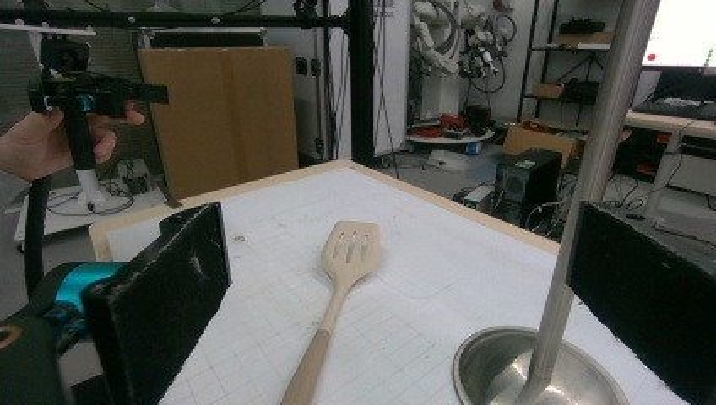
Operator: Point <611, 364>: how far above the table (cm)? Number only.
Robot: 0.0
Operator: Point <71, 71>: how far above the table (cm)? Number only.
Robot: 26.3
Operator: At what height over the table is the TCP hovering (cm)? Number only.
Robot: 24.2
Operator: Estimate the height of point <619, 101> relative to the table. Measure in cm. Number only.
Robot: 25.5
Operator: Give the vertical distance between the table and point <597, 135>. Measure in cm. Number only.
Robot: 23.3
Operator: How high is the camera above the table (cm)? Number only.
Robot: 29.5
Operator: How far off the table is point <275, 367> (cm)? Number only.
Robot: 0.0
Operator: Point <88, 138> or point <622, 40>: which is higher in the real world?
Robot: point <622, 40>
